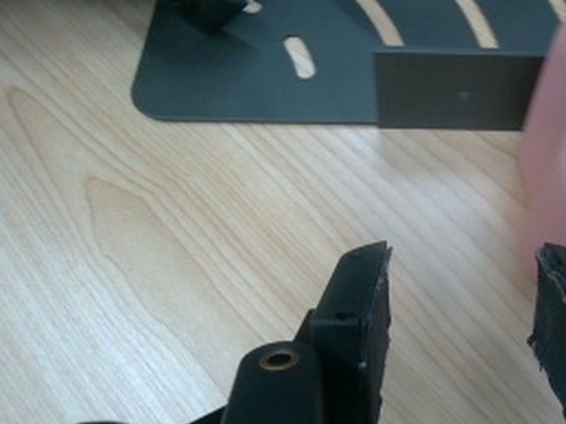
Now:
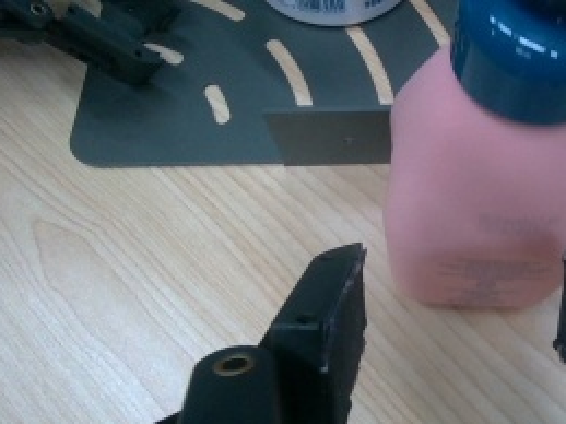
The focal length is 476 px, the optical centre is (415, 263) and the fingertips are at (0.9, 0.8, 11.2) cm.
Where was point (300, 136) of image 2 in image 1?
[409, 86]
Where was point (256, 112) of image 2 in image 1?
[346, 65]
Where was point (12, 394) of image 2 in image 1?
[53, 380]
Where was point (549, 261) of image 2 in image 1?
out of view
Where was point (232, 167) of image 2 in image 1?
[317, 127]
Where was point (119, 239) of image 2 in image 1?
[184, 203]
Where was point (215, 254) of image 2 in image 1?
[297, 225]
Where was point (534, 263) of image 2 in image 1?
out of view
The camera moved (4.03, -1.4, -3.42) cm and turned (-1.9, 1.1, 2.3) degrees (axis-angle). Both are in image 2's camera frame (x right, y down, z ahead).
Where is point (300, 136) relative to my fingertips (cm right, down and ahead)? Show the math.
Match in image 1: (409, 86)
Lens distortion: small
Without the rotation = (409, 86) rotated by (1.9, -1.1, -2.3) degrees = (392, 68)
Parallax in x = 392 - 300 = 92 px
Pixels from centre = 392 - 415 = -23 px
Depth = (focal length × move right - pixels from centre × move ahead) / parallax = (476 × 4.03 - (-23) × (-3.42)) / 92 = (1918.28 - 78.66) / 92 = 1839.62 / 92 = 20.0 cm
Right of the camera = (x - centre x) × depth / focal length = (300 - 415) × 20.0 / 476 = -4.8 cm
Down from the camera = (y - centre y) × depth / focal length = (136 - 263) × 20.0 / 476 = -5.3 cm
From the fingertips = (right, down, depth) - fingertips = (-4.8, -5.3, 20.0) - (0.9, 0.8, 11.2) = (-5.7, -6.1, 8.8) cm
Between the fingers? no
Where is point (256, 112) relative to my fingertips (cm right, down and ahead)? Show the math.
Match in image 1: (346, 65)
Lens distortion: small
Without the rotation = (346, 65) rotated by (1.9, -1.1, -2.3) degrees = (327, 49)
Parallax in x = 327 - 256 = 71 px
Pixels from centre = 327 - 415 = -88 px
Depth = (focal length × move right - pixels from centre × move ahead) / parallax = (476 × 4.03 - (-88) × (-3.42)) / 71 = (1918.28 - 300.96) / 71 = 1617.32 / 71 = 22.8 cm
Right of the camera = (x - centre x) × depth / focal length = (256 - 415) × 22.8 / 476 = -7.6 cm
Down from the camera = (y - centre y) × depth / focal length = (112 - 263) × 22.8 / 476 = -7.2 cm
From the fingertips = (right, down, depth) - fingertips = (-7.6, -7.2, 22.8) - (0.9, 0.8, 11.2) = (-8.5, -8.0, 11.6) cm
Between the fingers? no
